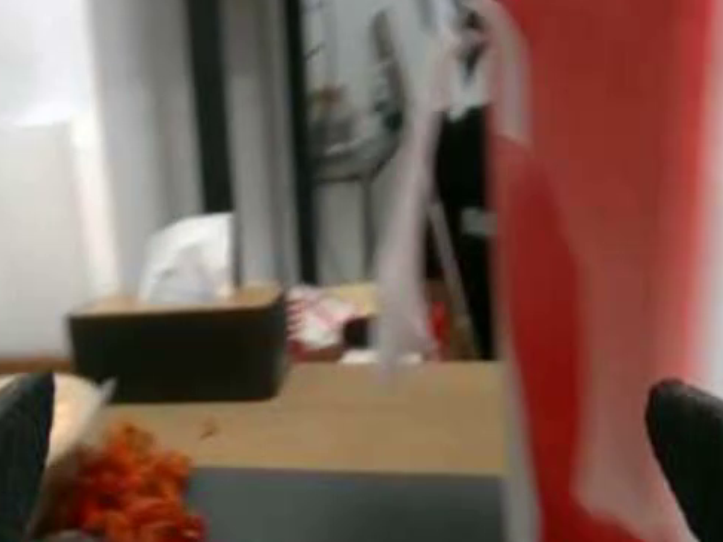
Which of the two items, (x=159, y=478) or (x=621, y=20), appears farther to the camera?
(x=159, y=478)

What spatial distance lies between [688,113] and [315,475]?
0.486m

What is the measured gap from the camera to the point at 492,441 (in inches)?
25.17

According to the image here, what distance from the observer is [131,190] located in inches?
35.11

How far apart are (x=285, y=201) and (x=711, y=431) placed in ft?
4.460

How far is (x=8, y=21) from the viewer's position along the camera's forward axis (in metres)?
0.824

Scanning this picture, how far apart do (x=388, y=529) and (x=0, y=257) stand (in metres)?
0.585

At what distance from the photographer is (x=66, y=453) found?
49.6cm

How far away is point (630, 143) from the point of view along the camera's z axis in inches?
6.51

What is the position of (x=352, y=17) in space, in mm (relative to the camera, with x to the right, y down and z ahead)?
(-42, -695, 2738)

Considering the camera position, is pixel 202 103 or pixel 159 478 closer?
pixel 159 478

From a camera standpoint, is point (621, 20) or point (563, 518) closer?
point (621, 20)

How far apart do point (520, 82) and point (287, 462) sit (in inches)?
17.15

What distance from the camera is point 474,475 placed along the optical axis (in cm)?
58.4

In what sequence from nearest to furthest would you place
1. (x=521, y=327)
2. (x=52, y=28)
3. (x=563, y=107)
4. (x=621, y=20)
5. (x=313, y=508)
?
(x=621, y=20) → (x=563, y=107) → (x=521, y=327) → (x=313, y=508) → (x=52, y=28)

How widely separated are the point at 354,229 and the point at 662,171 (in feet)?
5.952

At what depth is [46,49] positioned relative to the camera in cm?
82.1

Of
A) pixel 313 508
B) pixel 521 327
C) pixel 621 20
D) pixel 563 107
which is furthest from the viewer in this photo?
pixel 313 508

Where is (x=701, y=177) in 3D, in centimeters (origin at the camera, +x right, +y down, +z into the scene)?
(6.4, -1.3, 14.5)

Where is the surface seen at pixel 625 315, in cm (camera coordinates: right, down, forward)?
(6.0, 0.8, 17.2)

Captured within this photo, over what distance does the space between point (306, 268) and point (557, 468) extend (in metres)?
1.304

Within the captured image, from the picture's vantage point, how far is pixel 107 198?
0.843 m

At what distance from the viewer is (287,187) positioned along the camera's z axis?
4.771 ft
